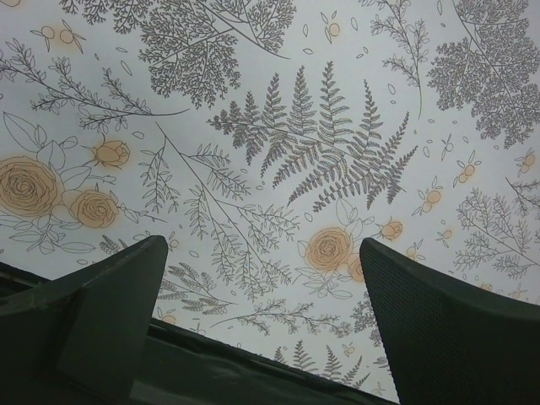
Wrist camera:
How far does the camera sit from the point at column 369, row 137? 24.1 centimetres
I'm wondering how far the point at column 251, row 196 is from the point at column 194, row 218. 4.3 centimetres
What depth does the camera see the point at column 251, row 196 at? 23.7 centimetres
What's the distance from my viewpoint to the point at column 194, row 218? 23.3 centimetres
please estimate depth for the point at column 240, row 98 21.1 centimetres
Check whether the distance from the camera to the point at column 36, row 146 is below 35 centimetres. yes
